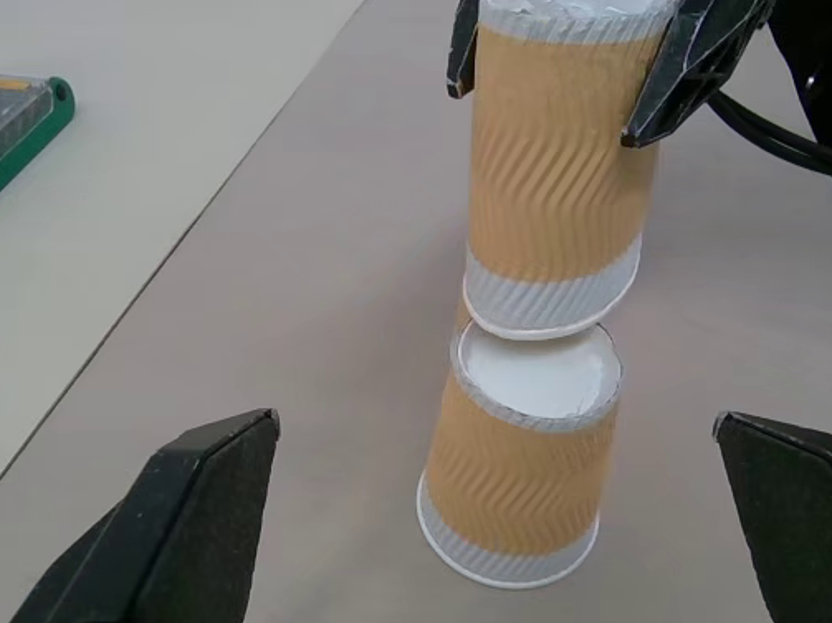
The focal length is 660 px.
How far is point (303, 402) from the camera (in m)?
0.285
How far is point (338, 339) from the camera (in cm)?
31.2
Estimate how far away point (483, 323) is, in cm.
19.3
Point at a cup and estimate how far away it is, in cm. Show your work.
Position in the image: (513, 480)
Endpoints: (434, 435), (608, 467)
Apparent size = sqrt((608 - 434)^2 + (467 - 435)^2) = 177 px
Real size ≈ 5.6 cm
Depth = focal length * real size / apparent size = 660 * 5.6 / 177 = 20.9 cm
